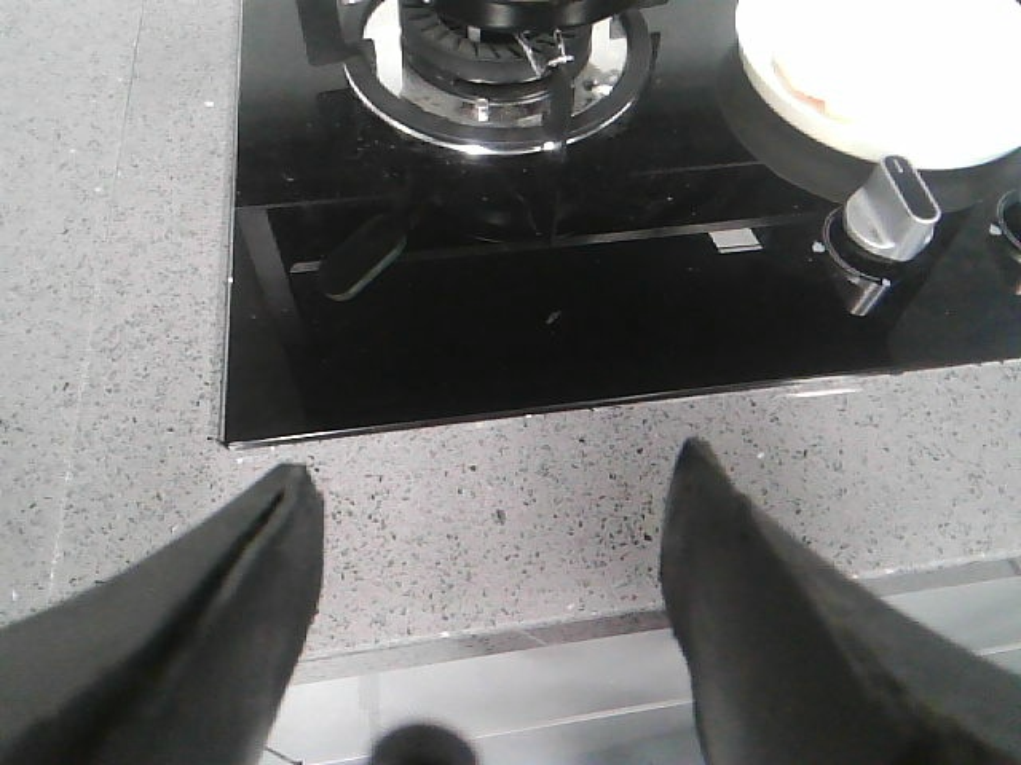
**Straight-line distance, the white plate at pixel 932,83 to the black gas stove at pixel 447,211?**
280 millimeters

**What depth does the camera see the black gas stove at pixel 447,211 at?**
395 millimeters

